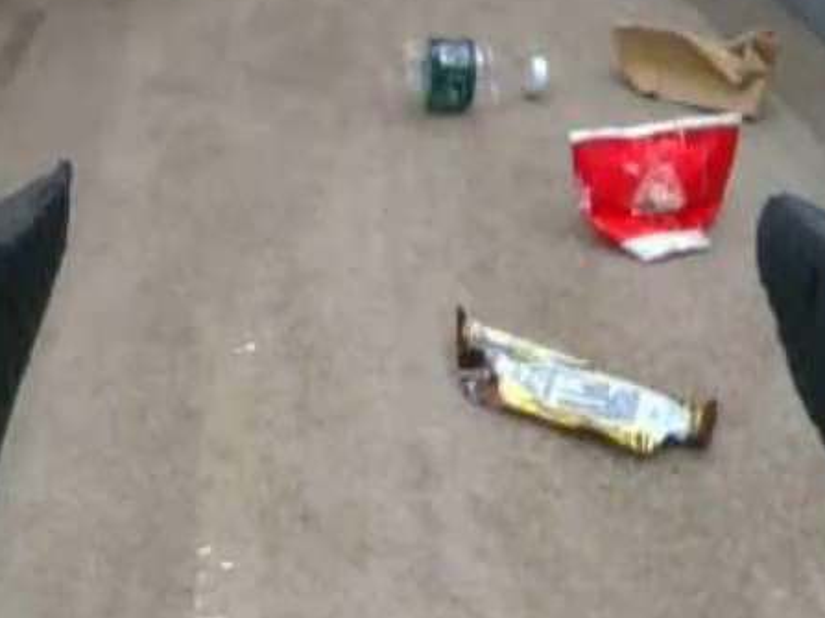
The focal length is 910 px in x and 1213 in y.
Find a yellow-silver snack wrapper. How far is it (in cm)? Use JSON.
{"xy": [585, 401], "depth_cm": 67.1}
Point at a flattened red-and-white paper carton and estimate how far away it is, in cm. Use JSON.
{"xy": [654, 185], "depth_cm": 83.4}
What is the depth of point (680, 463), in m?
0.64
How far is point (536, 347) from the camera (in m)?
0.73
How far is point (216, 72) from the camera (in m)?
1.19
